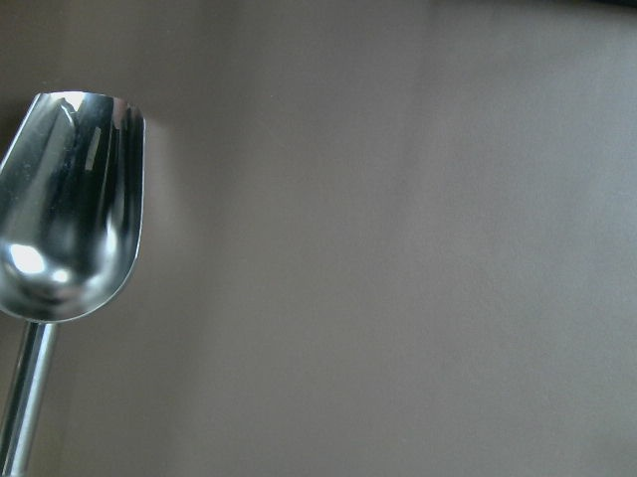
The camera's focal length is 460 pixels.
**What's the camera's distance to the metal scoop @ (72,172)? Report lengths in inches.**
11.4

